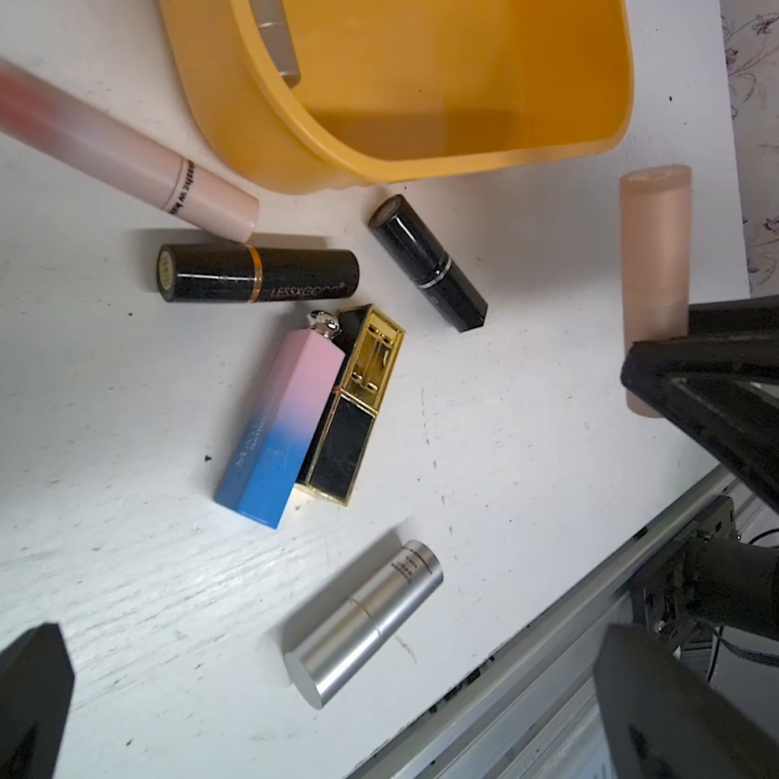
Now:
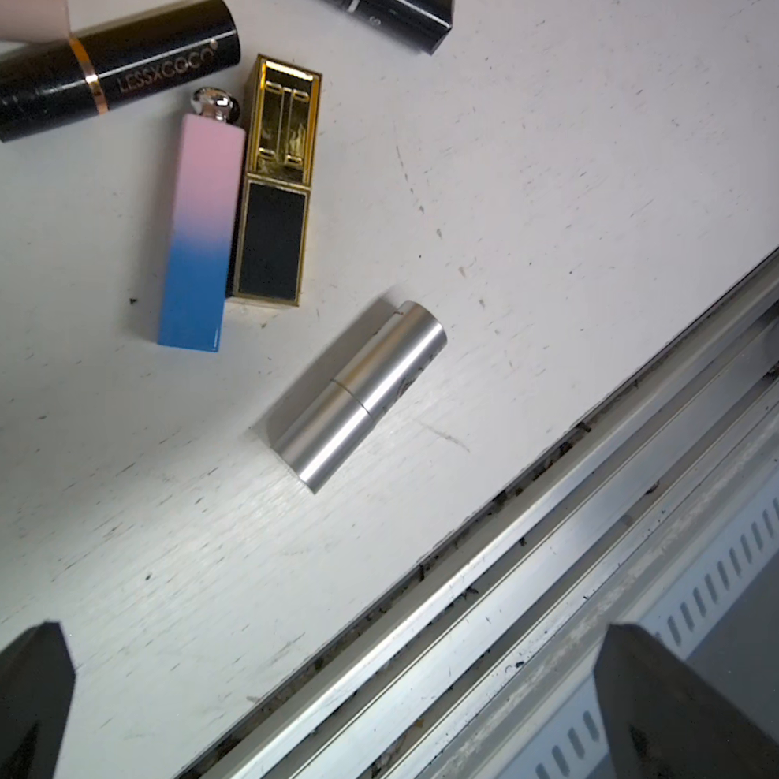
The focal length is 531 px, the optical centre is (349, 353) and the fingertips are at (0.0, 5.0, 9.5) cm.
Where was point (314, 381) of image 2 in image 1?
[337, 590]
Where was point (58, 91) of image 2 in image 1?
[231, 280]
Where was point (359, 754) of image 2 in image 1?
out of view
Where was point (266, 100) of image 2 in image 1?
[366, 338]
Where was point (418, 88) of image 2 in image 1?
[444, 351]
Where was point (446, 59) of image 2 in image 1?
[466, 337]
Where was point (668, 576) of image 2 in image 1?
out of view
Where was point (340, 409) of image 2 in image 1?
[355, 630]
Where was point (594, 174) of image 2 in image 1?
[536, 448]
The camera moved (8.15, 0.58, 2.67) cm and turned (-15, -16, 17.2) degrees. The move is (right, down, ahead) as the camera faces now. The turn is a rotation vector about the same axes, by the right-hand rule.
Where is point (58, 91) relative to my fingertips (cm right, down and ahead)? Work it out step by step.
Match in image 1: (231, 280)
Lens distortion: small
With the camera's turn undone = (231, 280) rotated by (15, 16, -17.2) degrees = (339, 154)
Parallax in x = 339 - 58 = 281 px
Pixels from centre = 339 - 349 = -10 px
Depth = (focal length × move right - pixels from centre × move ahead) / parallax = (531 × 8.15 - (-10) × 2.67) / 281 = (4327.65 - (-26.7)) / 281 = 4354.35 / 281 = 15.5 cm
Right of the camera ≈ -8.5 cm
Down from the camera ≈ -7.2 cm
From the fingertips = (right, down, depth) - fingertips = (-8.5, -7.2, 15.5) - (0.0, 5.0, 9.5) = (-8.5, -12.2, 6.0) cm
Between the fingers? no
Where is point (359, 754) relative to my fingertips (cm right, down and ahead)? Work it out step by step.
Match in image 1: out of view, so can't triangulate
Depth by eye ≈ 21.4 cm
Right of the camera ≈ 0.4 cm
Down from the camera ≈ 15.2 cm
From the fingertips = (right, down, depth) - fingertips = (0.4, 15.2, 21.4) - (0.0, 5.0, 9.5) = (0.4, 10.2, 11.9) cm
Between the fingers? no
